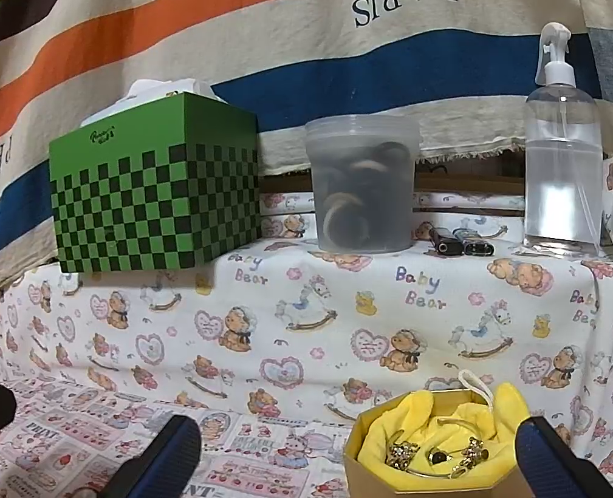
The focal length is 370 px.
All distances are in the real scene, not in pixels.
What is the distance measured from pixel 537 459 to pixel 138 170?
0.985 feet

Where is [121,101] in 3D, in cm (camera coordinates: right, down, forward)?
(-18.5, -15.2, 31.8)

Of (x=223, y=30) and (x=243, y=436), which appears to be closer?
(x=243, y=436)

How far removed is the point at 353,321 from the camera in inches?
10.64

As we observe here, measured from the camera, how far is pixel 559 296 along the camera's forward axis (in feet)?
0.715

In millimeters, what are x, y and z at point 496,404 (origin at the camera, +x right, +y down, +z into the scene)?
(122, 98, 201)

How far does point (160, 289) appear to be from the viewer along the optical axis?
0.308 meters

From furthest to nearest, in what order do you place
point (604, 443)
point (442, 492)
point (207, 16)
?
point (207, 16), point (604, 443), point (442, 492)

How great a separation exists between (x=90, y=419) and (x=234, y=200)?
0.826 feet

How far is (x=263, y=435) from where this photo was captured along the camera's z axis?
27.3 cm

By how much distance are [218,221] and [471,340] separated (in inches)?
8.63

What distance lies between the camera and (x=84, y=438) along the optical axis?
0.260m

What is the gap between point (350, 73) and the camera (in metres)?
0.344

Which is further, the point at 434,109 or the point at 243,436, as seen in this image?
the point at 434,109

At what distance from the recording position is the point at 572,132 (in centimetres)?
24.0

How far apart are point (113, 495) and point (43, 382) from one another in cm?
45.2

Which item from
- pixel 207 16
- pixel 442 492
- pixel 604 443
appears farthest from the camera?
pixel 207 16

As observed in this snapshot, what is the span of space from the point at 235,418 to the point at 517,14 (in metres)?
0.460

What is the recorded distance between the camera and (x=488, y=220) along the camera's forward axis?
1.084ft

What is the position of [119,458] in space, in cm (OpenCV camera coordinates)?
(-16.1, 16.1, 24.1)

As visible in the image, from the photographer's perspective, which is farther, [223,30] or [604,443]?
[223,30]

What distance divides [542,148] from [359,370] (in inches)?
9.47

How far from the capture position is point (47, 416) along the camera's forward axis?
0.291 meters
